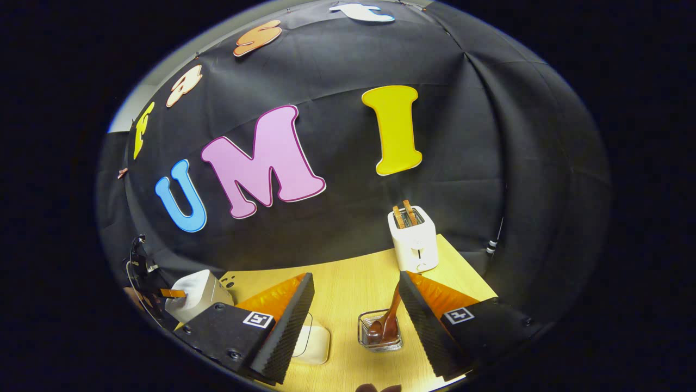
Prompt: Could you check if the surface at 309,177 is closer to the camera than 0.2 meters?
Response: No.

Prompt: Could you check if the surface at 277,102 is closer to the camera than 0.3 meters?
Response: No.

Prompt: Could you check if the surface at 322,112 is closer to the camera than 0.3 meters?
Response: No.

Prompt: Could you check if the surface at 445,273 is closer to the camera than 0.78 meters?
Response: Yes.

Prompt: Could you check if the surface at 368,231 is closer to the camera than 0.4 meters?
Response: No.

